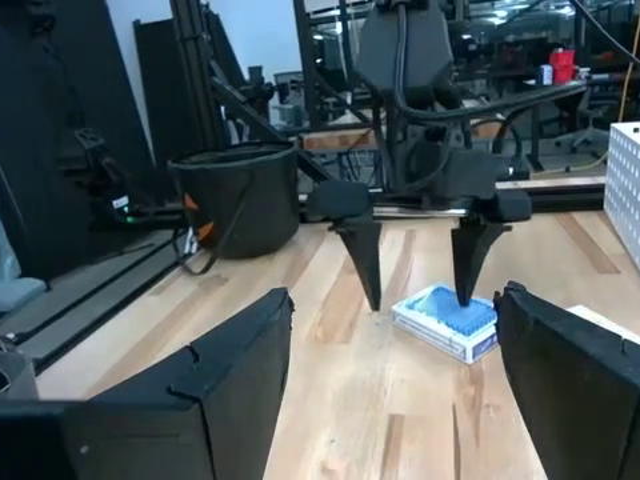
- What is the distance between the camera and the card near x=450, y=320? Roughly is fine.
- 36 cm
- how far between the card near x=450, y=320 and the surface at x=368, y=127
Roughly is fine.
- 143 cm
- From the camera, how far is the surface at x=607, y=312? Roughly is fine.
- 36 cm
- How far back from the surface at x=368, y=127 is the surface at x=46, y=268 along the optical axis? Roughly is fine.
- 108 cm
- What distance is the surface at x=538, y=282 from the camera at? Roughly is fine.
- 43 cm
- Judging by depth only, is the surface at x=347, y=194 nearer to the viewer than the surface at x=159, y=120? Return a boolean.
- true
- From this vantage point, how far off is the surface at x=615, y=140? Roughly is fine.
- 51 cm
- Tell me the distance between the surface at x=46, y=268 and the surface at x=538, y=282. Roughly is fine.
- 300 cm
